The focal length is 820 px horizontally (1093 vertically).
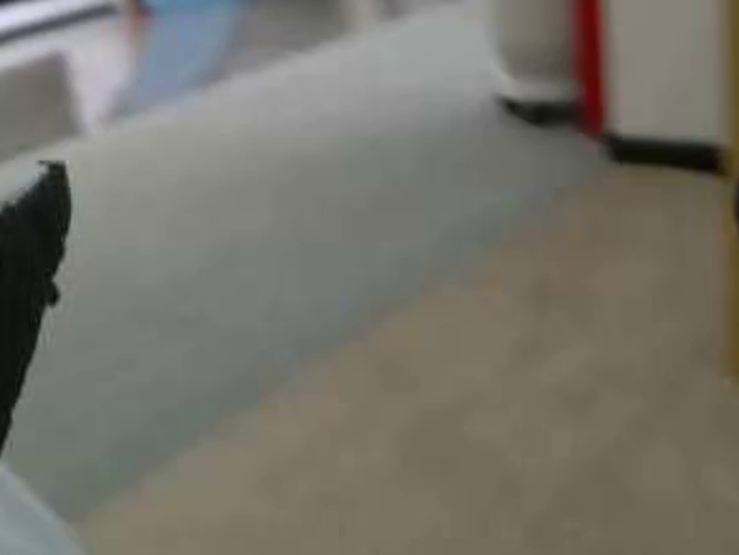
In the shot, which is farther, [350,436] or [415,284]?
[415,284]

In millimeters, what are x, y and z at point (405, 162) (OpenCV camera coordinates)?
(95, -232, 2181)

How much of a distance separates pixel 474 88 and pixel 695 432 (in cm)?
184.7

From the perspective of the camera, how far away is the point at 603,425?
1.066 meters

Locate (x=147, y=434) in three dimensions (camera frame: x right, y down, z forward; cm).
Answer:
(-33.7, 17.7, 124.7)

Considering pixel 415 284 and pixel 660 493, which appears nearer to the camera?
pixel 660 493

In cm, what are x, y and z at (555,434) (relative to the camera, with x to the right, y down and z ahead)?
(23.7, 14.9, 106.9)

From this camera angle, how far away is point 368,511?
99.9 cm

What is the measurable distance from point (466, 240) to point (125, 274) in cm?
76.8

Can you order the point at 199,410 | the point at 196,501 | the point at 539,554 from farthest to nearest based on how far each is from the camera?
the point at 199,410 > the point at 196,501 > the point at 539,554

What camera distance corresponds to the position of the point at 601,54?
2000 mm

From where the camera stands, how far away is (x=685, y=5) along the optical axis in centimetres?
167.7

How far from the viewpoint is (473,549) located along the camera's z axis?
916 millimetres

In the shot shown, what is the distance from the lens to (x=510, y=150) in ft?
6.905

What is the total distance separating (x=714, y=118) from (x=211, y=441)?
114.1 cm

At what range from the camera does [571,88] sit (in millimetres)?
2208

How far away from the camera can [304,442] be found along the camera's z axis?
3.761 feet

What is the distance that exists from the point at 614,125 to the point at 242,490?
1166 mm

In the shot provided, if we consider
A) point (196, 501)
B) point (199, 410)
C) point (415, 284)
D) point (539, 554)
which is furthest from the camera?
point (415, 284)

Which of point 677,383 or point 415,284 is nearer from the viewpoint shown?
point 677,383

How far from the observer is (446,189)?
196.2 centimetres

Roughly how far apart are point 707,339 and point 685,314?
0.078 m

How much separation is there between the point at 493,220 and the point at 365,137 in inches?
33.09
